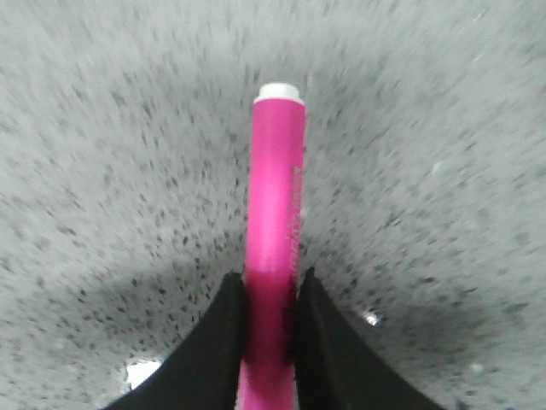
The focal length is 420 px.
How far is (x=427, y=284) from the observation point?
0.494 ft

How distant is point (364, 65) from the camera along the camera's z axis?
0.158m

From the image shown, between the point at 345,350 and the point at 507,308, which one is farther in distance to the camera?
the point at 507,308

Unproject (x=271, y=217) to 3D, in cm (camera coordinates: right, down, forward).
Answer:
(0.0, 0.7, 10.6)

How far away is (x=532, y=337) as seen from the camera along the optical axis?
0.489ft

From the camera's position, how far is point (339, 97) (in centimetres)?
15.7

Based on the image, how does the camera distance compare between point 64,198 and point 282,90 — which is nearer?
point 282,90

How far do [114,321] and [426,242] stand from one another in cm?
11.4

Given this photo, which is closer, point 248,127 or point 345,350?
point 345,350

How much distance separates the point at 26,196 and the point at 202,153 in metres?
0.064

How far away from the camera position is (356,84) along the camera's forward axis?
158 mm

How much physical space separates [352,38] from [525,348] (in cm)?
12.7

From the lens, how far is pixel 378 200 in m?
0.153

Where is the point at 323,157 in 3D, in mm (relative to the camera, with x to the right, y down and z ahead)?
(18, -11, 155)

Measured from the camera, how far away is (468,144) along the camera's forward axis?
0.511 feet

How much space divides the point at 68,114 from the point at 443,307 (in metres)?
0.152

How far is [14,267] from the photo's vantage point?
0.490 ft

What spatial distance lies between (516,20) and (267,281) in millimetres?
139

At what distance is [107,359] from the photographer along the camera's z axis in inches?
5.79

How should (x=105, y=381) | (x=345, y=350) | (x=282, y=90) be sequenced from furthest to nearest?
(x=105, y=381)
(x=282, y=90)
(x=345, y=350)

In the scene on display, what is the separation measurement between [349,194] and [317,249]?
23mm

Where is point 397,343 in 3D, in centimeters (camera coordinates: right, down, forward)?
(4.3, 5.5, 14.9)

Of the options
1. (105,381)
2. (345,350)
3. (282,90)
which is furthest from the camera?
(105,381)
